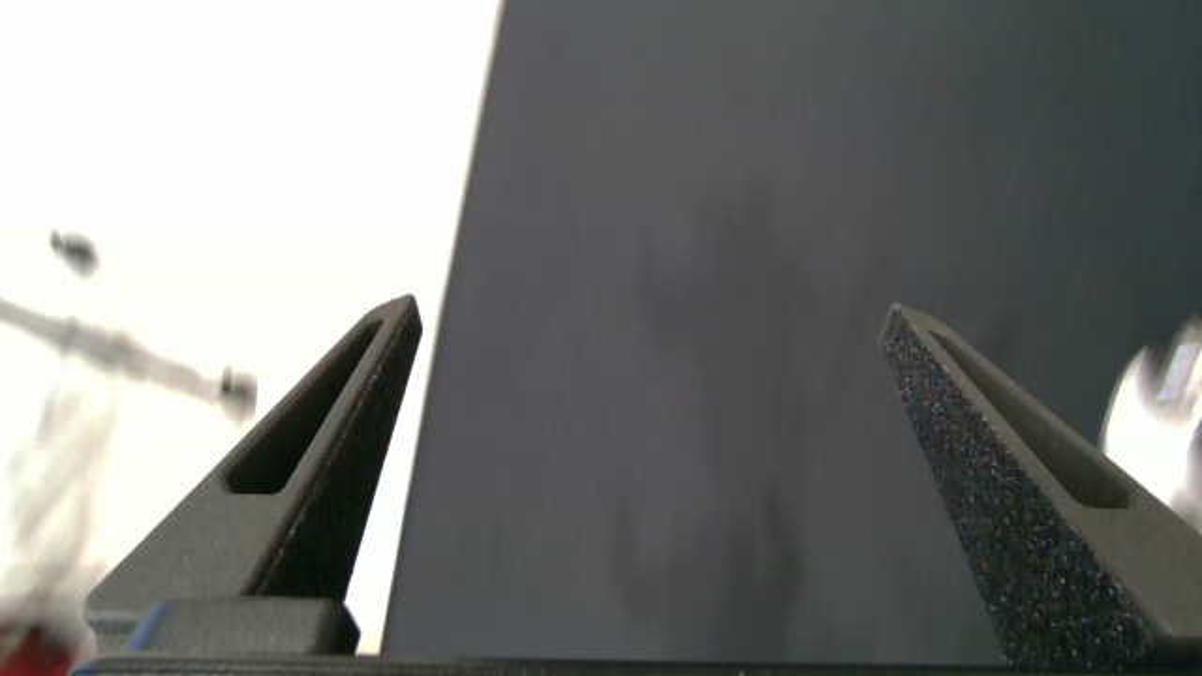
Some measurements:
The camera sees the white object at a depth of 39.6 cm.
